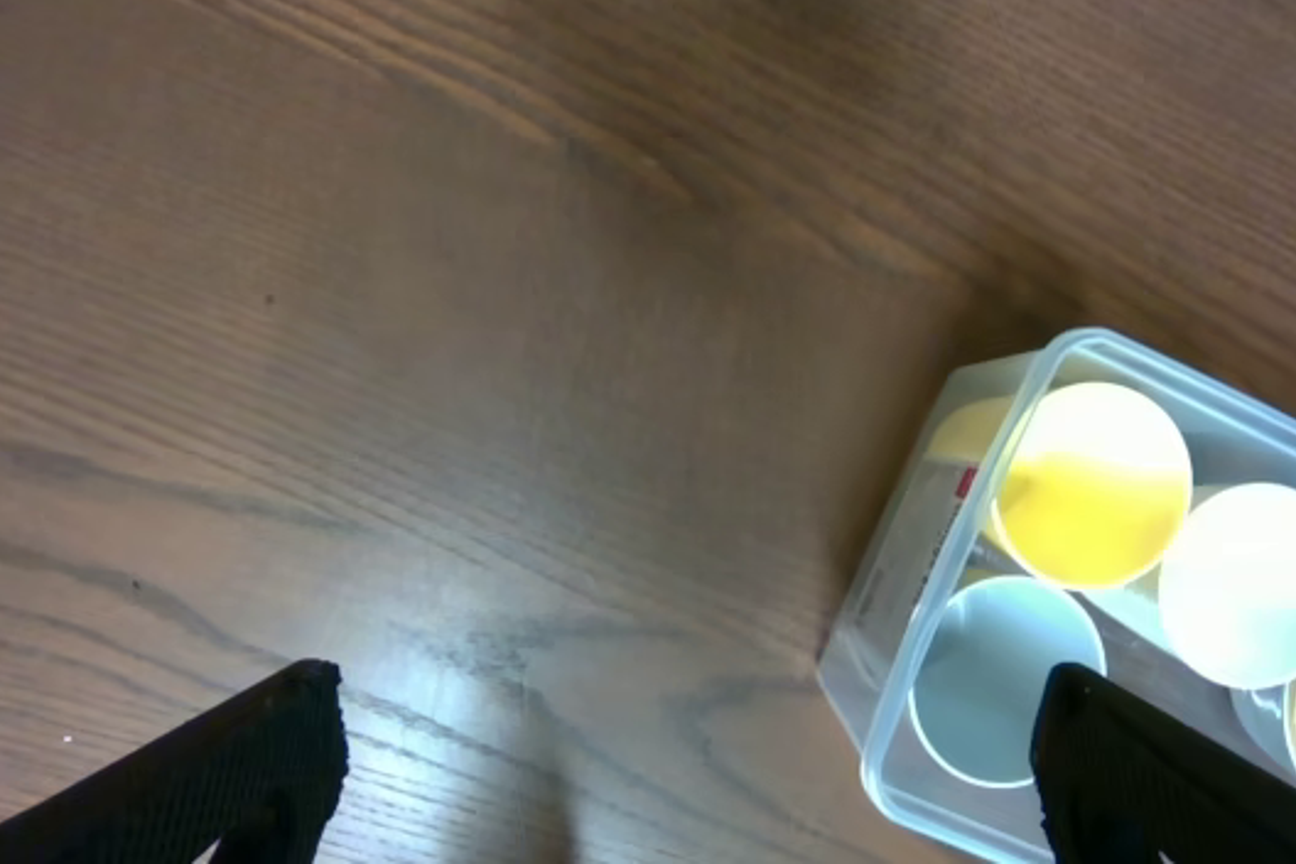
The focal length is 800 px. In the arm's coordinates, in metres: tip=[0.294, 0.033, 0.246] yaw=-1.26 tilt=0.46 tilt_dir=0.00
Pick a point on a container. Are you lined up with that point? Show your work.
Container: pixel (1253, 445)
Where the gripper would land: (590, 486)
Offset right in the picture ≈ 0.258 m
Offset up in the picture ≈ 0.021 m
Picture right, in the arm's axes = (cos(yaw), sin(yaw)) = (cos(-1.26), sin(-1.26)) = (0.306, -0.952)
Picture up, in the arm's axes = (-sin(yaw), cos(yaw)) = (0.952, 0.306)
Move = offset right · picture right + offset up · picture up = 0.258 · (0.306, -0.952) + 0.021 · (0.952, 0.306) = (0.099, -0.239) m
Target = tip + move = (0.294, 0.033) + (0.099, -0.239) = (0.393, -0.206) m
Distance to move = √(0.099² + (-0.239)²) = 0.259 m
Lined up (within 0.02 m)? 0.259 ≥ 0.02, so no
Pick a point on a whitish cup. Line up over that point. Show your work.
Whitish cup: pixel (1012, 629)
Where the gripper would land: (590, 486)
Offset right in the picture ≈ 0.158 m
Offset up in the picture ≈ -0.049 m
Picture right, in the arm's axes = (cos(yaw), sin(yaw)) = (cos(-1.26), sin(-1.26)) = (0.306, -0.952)
Picture up, in the arm's axes = (-sin(yaw), cos(yaw)) = (0.952, 0.306)
Move = offset right · picture right + offset up · picture up = 0.158 · (0.306, -0.952) + (-0.049) · (0.952, 0.306) = (0.002, -0.165) m
Target = tip + move = (0.294, 0.033) + (0.002, -0.165) = (0.296, -0.132) m
Distance to move = √(0.002² + (-0.165)²) = 0.165 m
Already lined up (within 0.02 m)? 0.165 ≥ 0.02, so no
